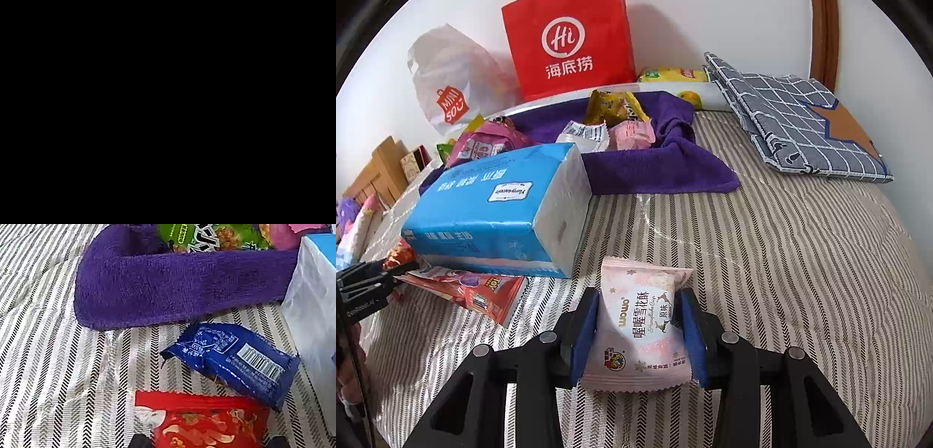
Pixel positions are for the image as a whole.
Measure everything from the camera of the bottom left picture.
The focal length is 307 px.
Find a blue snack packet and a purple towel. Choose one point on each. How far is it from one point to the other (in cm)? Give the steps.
Blue snack packet: at (235, 360), depth ~ 12.8 cm
Purple towel: at (165, 280), depth ~ 15.2 cm
Difference in the image plane ~ 5.3 cm
Depth difference = 15.2 - 12.8 = 2.4 cm
Distance = sqrt(difference in the image plane**2 + depth difference**2) = sqrt(5.3**2 + 2.4**2) = 5.8 cm
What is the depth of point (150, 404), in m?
0.117
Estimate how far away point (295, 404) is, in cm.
13.9
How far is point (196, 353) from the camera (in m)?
0.129
